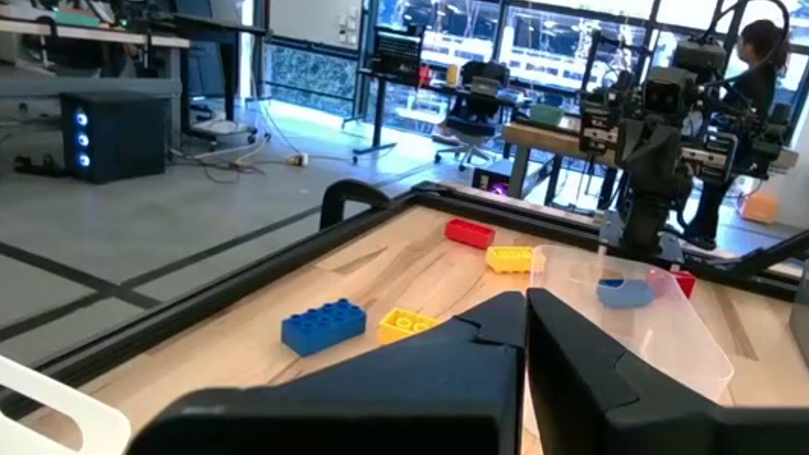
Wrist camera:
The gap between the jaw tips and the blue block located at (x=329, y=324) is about 0.338m.
